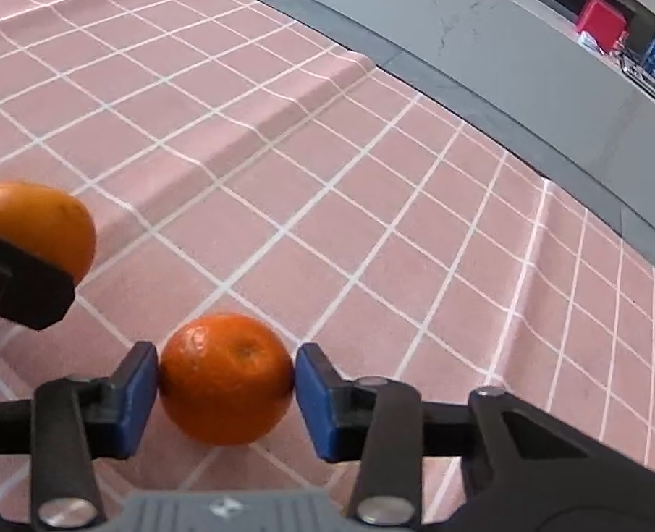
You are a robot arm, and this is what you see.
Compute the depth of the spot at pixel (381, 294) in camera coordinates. 24.1 cm
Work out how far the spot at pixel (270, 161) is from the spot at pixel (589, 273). 21.4 cm
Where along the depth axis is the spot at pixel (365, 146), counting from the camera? 31.3 cm
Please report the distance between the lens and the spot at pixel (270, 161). 27.2 cm
